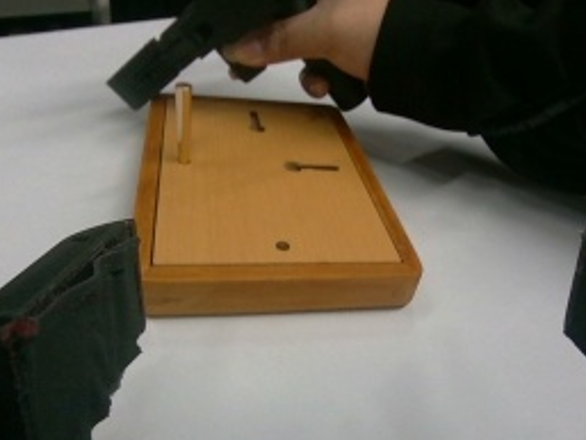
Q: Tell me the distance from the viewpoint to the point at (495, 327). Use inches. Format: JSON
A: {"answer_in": 8.5}
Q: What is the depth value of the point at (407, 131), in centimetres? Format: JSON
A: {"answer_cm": 37.1}
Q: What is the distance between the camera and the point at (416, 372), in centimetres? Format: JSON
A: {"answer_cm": 19.0}
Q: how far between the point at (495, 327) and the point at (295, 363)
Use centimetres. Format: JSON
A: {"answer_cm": 9.4}
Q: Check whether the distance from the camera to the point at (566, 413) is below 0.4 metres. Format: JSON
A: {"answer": true}
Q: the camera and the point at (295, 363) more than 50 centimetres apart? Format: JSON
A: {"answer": false}
